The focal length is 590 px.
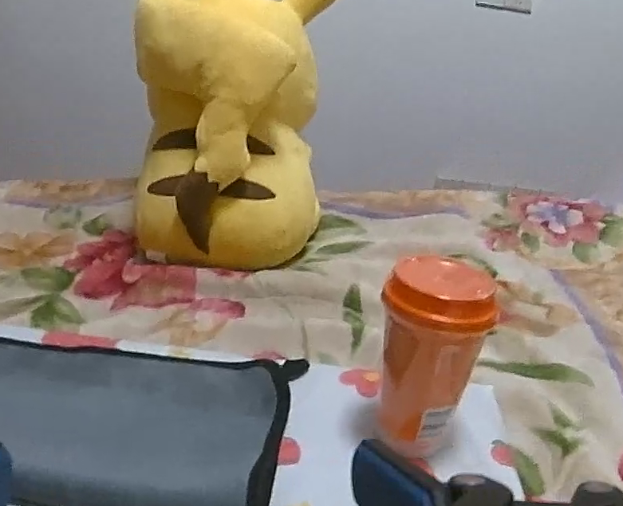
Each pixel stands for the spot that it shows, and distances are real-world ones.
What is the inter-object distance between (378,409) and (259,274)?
1.028 ft

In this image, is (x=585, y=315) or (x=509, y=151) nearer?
(x=585, y=315)

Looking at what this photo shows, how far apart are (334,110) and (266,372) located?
1.33 metres

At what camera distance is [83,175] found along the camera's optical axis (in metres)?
1.78

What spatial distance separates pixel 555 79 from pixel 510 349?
1.31 meters

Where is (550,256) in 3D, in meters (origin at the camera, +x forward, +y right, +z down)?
(0.858, 0.370, -0.001)

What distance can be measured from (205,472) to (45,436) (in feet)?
0.41

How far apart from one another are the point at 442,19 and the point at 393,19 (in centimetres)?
14.2

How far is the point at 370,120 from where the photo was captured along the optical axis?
1706mm

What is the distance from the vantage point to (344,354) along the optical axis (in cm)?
57.8

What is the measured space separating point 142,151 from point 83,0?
512 mm

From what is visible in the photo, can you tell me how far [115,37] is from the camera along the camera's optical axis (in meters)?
1.62

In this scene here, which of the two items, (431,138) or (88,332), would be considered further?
(431,138)

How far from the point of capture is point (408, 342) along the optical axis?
15.40 inches

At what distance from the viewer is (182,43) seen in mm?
640

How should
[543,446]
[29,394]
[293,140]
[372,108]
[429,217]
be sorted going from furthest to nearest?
1. [372,108]
2. [429,217]
3. [293,140]
4. [543,446]
5. [29,394]

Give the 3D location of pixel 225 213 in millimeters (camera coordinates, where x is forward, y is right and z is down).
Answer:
(699, -102, -48)

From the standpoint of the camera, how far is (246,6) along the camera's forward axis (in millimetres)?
689

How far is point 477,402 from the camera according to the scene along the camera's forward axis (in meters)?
0.50

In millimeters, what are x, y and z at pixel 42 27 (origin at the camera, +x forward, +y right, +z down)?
(1597, -792, -722)

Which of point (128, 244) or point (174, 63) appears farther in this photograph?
point (128, 244)

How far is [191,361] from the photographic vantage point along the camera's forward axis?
49.7 cm

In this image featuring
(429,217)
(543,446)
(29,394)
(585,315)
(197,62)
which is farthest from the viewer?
(429,217)
